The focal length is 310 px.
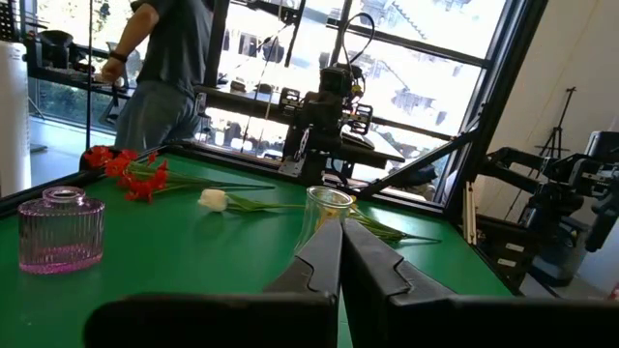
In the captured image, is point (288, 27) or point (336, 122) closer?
point (336, 122)

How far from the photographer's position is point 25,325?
257 millimetres

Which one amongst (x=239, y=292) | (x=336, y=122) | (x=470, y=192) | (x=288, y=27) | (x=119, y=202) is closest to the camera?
(x=239, y=292)

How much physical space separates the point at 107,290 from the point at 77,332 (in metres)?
0.053

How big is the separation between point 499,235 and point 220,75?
39.73 inches

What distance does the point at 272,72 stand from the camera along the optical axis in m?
1.145

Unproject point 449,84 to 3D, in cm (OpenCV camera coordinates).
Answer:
(138.8, -94.7, 316.0)

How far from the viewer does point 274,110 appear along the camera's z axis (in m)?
1.063

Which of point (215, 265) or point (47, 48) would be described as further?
point (47, 48)

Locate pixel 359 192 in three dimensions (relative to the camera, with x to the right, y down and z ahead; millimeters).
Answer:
(117, 37, 785)

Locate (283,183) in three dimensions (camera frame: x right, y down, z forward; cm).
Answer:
(-6.8, 1.3, 75.6)

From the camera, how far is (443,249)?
59.6 centimetres

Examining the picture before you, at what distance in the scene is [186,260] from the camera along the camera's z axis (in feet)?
1.266

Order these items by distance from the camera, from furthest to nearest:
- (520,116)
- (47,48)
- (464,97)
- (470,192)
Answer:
(464,97) > (520,116) > (47,48) > (470,192)

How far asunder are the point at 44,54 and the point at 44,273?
7.739 feet

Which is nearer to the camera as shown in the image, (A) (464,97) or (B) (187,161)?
(B) (187,161)

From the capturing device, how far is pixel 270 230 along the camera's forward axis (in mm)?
509

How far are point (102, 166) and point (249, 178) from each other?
0.291m

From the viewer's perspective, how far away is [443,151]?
73.8cm

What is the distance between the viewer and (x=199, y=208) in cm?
52.4

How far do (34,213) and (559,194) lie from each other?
887 mm

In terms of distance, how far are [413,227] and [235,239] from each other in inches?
15.48

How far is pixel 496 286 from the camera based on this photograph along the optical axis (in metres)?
0.505
